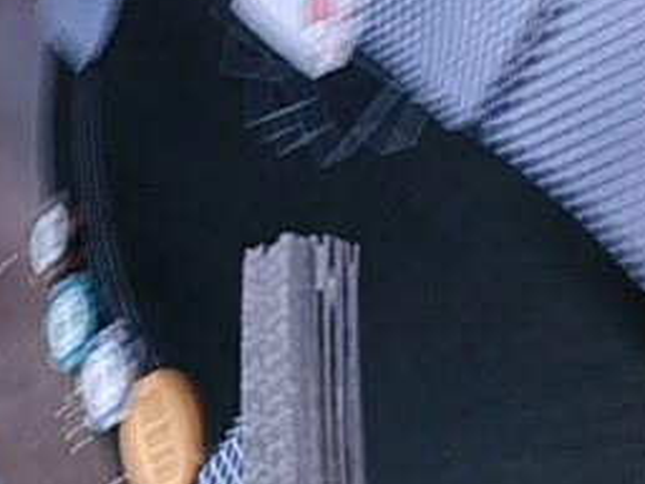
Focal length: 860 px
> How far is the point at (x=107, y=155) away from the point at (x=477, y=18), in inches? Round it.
8 in
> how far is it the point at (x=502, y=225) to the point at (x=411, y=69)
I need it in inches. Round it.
2 in
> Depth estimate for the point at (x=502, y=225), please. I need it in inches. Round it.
8 in
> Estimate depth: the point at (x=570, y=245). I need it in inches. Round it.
7 in
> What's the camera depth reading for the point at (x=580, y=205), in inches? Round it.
7 in
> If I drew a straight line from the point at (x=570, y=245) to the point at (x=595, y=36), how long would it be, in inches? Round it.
2 in
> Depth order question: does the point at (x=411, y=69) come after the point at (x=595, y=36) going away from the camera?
yes
